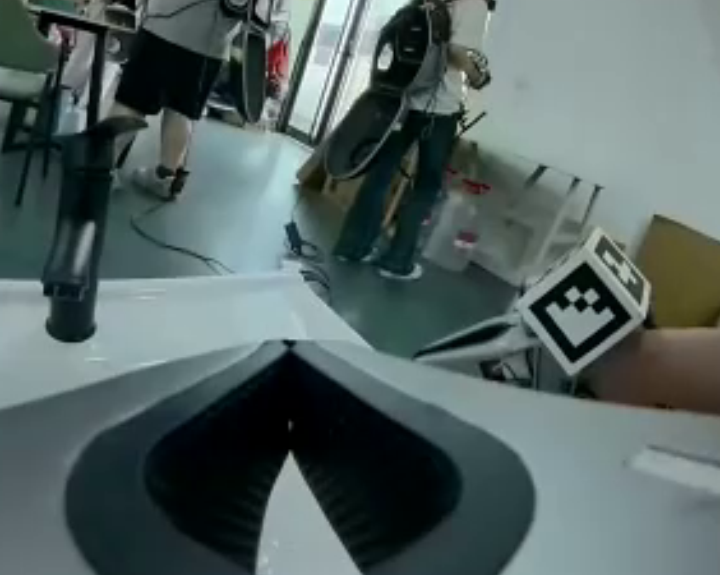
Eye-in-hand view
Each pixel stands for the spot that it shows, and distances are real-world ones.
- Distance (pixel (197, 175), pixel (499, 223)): 192 centimeters.
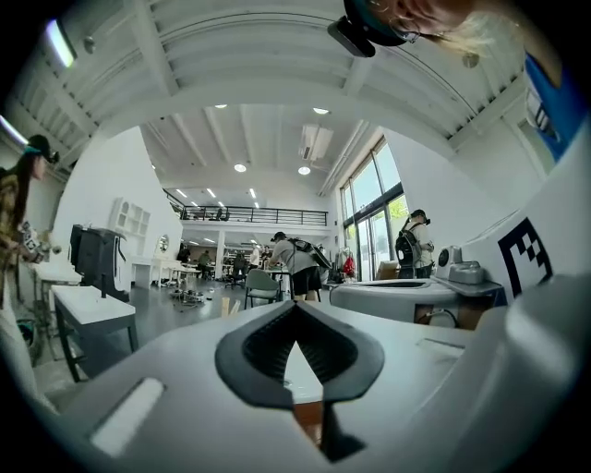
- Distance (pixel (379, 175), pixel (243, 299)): 508 centimeters.
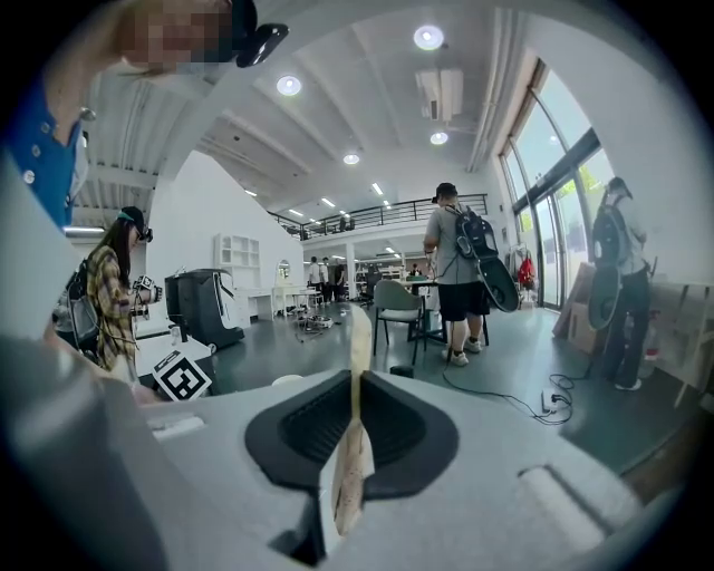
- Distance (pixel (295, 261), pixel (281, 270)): 70 centimeters.
